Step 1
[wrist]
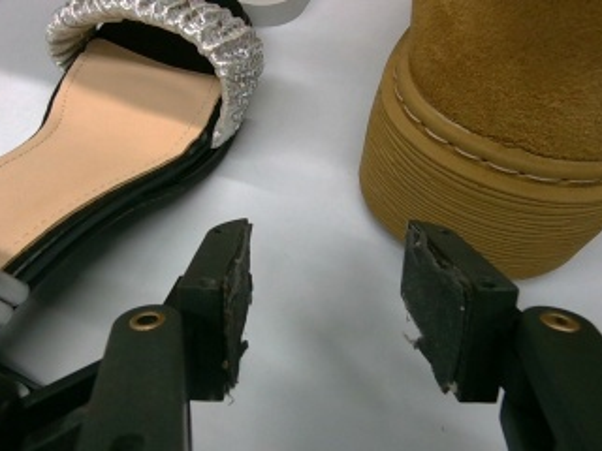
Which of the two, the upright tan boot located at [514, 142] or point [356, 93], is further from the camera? Point [356, 93] is the farther one.
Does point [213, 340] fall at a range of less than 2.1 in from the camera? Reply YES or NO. NO
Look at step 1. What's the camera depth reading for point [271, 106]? Point [271, 106] sits about 7.3 in away.
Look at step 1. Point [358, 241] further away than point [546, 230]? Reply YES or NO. YES
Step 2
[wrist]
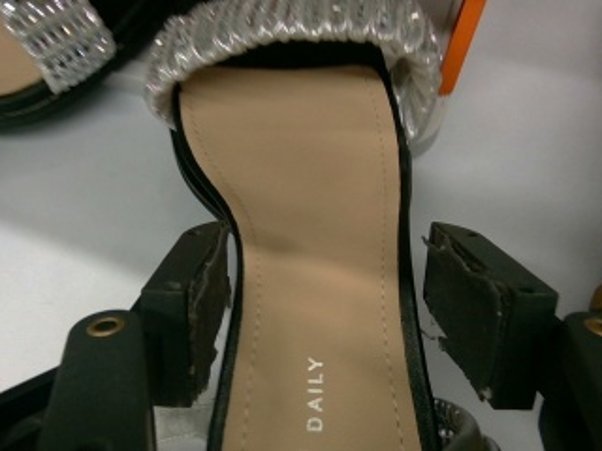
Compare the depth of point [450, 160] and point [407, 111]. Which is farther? Point [450, 160] is farther.
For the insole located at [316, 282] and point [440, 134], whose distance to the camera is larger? That would be point [440, 134].
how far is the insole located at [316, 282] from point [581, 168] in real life The distance is about 5.0 in.
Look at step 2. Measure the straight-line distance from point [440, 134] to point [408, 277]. About 3.7 in.
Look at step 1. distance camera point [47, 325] 5.2 in from the camera.
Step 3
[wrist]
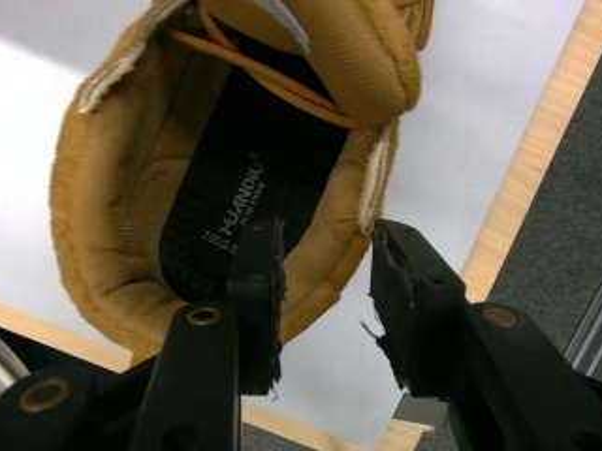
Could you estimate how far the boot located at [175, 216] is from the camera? The depth is 8.5 in.
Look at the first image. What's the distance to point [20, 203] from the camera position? 4.5 in or so.
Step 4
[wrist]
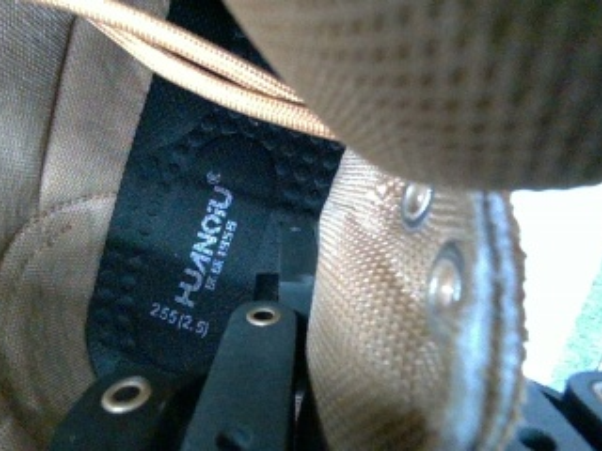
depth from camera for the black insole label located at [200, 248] It's 5.6 in away.
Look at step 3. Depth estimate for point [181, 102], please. About 7.6 in from the camera.
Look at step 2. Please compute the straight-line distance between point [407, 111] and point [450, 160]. The distance is about 1.5 in.
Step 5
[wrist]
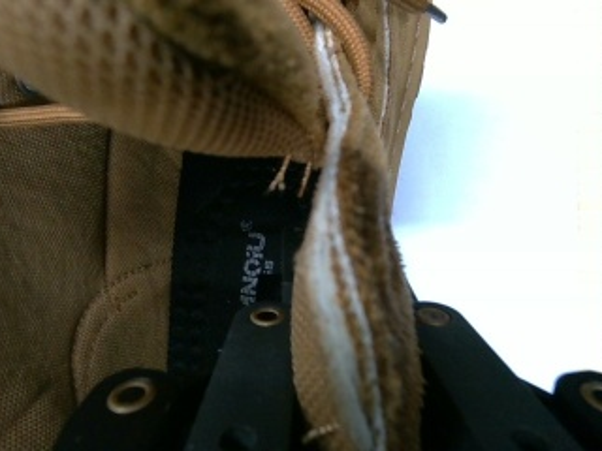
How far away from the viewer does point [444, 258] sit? Around 14.5 in.
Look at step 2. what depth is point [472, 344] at The camera is 3.1 in from point [472, 344].
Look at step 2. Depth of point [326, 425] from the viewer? Somewhere near 3.5 in.
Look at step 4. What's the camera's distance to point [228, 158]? About 5.6 in from the camera.
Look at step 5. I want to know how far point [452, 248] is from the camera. 14.4 in or so.
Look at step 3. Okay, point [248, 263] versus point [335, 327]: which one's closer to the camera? The closer one is point [248, 263].
